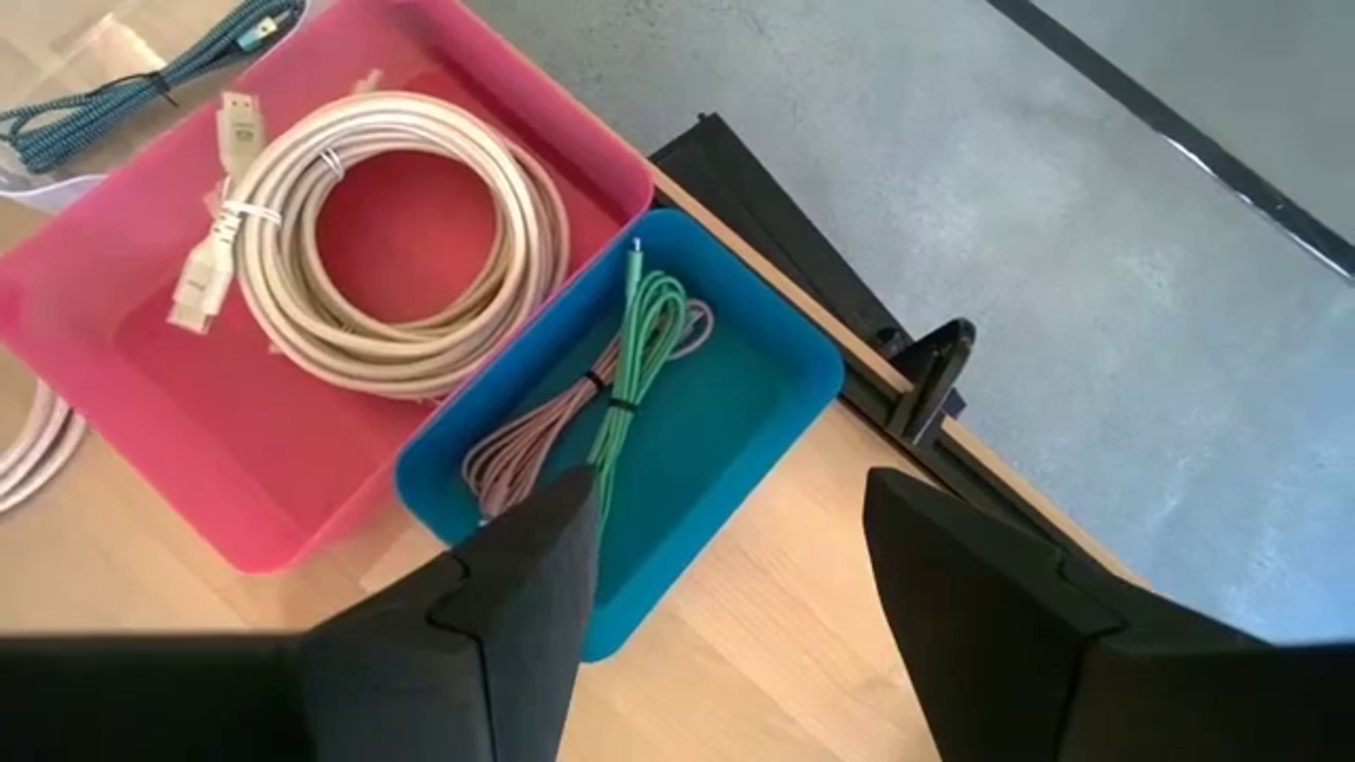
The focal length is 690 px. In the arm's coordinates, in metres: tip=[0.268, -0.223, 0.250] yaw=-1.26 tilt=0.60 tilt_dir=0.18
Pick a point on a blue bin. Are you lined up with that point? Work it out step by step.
Blue bin: at (742, 394)
Where the gripper would land, going straight down: (652, 530)
Gap right in the image ≈ 0.048 m
Gap up in the image ≈ 0.075 m
Image right, in the arm's axes = (cos(yaw), sin(yaw)) = (cos(-1.26), sin(-1.26)) = (0.306, -0.952)
Image up, in the arm's axes = (-sin(yaw), cos(yaw)) = (0.952, 0.306)
Move = gap right * image right + gap up * image up = 0.048 * (0.306, -0.952) + 0.075 * (0.952, 0.306) = (0.086, -0.023) m
New position = tip + move = (0.268, -0.223) + (0.086, -0.023) = (0.354, -0.246) m
Distance to move = sqrt(0.086^2 + (-0.023)^2) = 0.089 m
Lined up (within 0.02 m)? 0.089 >= 0.02, so no
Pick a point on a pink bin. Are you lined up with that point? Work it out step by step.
Pink bin: at (261, 447)
Where the gripper would land, going straight down: (652, 530)
Gap right in the image ≈ -0.204 m
Gap up in the image ≈ 0.041 m
Image right, in the arm's axes = (cos(yaw), sin(yaw)) = (cos(-1.26), sin(-1.26)) = (0.306, -0.952)
Image up, in the arm's axes = (-sin(yaw), cos(yaw)) = (0.952, 0.306)
Move = gap right * image right + gap up * image up = -0.204 * (0.306, -0.952) + 0.041 * (0.952, 0.306) = (-0.023, 0.207) m
New position = tip + move = (0.268, -0.223) + (-0.023, 0.207) = (0.245, -0.016) m
Distance to move = sqrt((-0.023)^2 + 0.207^2) = 0.208 m
Lined up (within 0.02 m)? 0.208 >= 0.02, so no
